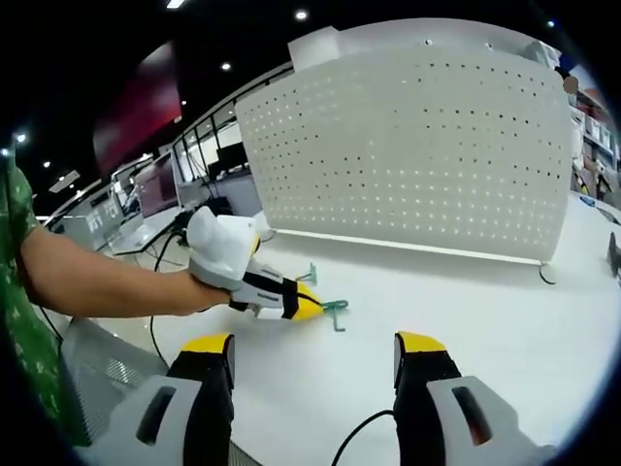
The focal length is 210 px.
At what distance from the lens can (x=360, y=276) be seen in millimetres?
343

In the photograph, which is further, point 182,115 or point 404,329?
point 182,115

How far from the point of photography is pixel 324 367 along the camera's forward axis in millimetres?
212

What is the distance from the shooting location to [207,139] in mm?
4349

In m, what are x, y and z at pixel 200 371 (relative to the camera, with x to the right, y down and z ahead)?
(-0.048, 0.055, 0.064)

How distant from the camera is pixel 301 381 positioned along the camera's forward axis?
200 millimetres

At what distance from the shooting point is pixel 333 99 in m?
0.30

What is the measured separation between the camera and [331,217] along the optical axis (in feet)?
1.46

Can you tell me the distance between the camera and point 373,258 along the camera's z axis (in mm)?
378

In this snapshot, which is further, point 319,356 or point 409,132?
point 409,132

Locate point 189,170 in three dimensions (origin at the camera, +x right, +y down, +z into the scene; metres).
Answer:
(-3.356, -1.891, 4.581)

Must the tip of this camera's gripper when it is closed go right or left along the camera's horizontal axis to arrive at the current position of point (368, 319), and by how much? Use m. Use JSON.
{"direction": "right", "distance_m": 0.063}

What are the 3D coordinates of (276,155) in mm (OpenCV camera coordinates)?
(-86, -192, 433)

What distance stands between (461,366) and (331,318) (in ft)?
0.63

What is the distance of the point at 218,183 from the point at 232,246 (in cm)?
260.9

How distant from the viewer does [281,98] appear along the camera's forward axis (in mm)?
343

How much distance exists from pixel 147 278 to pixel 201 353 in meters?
0.17

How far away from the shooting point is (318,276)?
36.9cm

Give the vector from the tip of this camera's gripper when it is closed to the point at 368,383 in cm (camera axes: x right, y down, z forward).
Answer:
(4.8, 10.3, 5.2)

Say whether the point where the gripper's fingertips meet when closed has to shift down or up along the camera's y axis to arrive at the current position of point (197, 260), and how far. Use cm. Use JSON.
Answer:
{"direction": "up", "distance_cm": 3.5}

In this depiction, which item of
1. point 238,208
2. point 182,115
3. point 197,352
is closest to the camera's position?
point 197,352

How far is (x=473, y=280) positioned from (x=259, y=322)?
0.35 metres

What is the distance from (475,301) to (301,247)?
14.75 inches

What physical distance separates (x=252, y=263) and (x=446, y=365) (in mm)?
249

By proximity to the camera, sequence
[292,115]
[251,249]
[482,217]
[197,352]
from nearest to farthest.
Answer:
1. [197,352]
2. [251,249]
3. [482,217]
4. [292,115]

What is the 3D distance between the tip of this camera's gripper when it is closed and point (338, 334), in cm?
14.4

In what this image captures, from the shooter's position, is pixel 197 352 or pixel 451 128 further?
pixel 451 128
